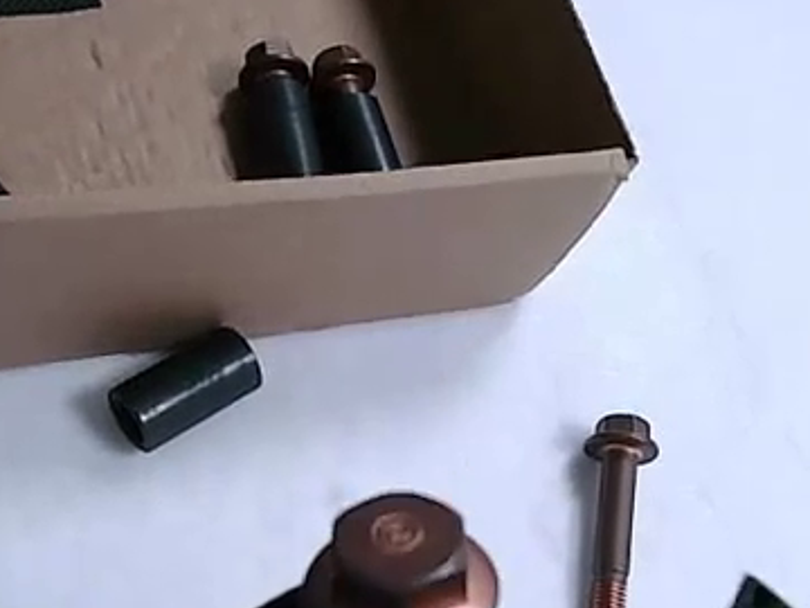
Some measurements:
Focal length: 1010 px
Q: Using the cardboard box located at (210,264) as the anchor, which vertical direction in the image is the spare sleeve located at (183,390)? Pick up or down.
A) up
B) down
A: B
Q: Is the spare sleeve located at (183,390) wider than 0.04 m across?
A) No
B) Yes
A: A
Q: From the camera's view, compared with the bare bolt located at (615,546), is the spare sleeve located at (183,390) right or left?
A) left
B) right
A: A
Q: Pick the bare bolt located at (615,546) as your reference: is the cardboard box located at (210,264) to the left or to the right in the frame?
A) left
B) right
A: A
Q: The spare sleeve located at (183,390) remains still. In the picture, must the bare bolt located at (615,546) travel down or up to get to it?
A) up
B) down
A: A
